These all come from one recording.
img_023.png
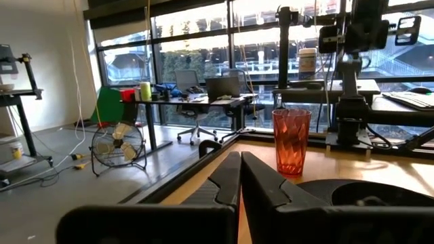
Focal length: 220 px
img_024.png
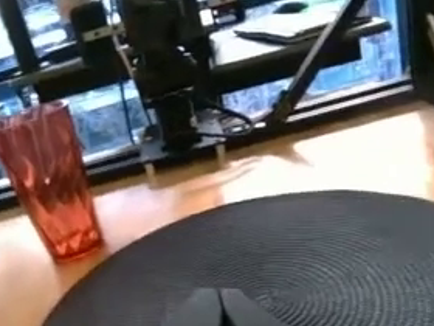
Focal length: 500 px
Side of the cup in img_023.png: right.
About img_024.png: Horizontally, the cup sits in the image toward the left.
